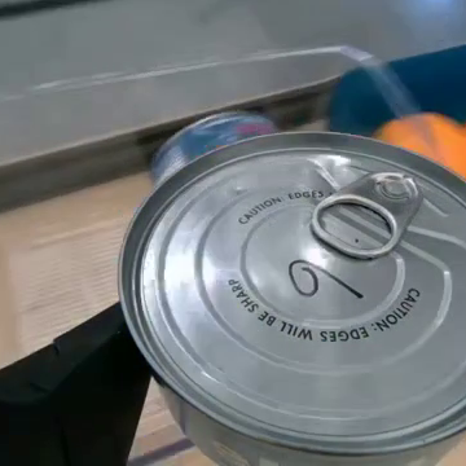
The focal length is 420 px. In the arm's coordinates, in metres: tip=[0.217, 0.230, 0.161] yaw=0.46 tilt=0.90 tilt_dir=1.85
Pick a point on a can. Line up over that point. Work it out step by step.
Can: at (333, 291)
Spot straight below the gripper: (300, 309)
Gap right in the image ≈ -0.003 m
Gap up in the image ≈ -0.009 m (measured in the arm's xy plane; from this camera angle, the point appears above the landing spot)
Image right, in the arm's axes = (cos(yaw), sin(yaw)) = (cos(0.46), sin(0.46)) = (0.896, 0.444)
Image up, in the arm's axes = (-sin(yaw), cos(yaw)) = (-0.444, 0.896)
Move = gap right · image right + gap up · image up = -0.003 · (0.896, 0.444) + (-0.009) · (-0.444, 0.896) = (0.001, -0.009) m
Goal = tip + move = (0.217, 0.230) + (0.001, -0.009) = (0.218, 0.221) m
Distance to move = √(0.001² + (-0.009)²) = 0.009 m
Lined up before moving (within 0.02 m)? 0.009 < 0.02, so yes
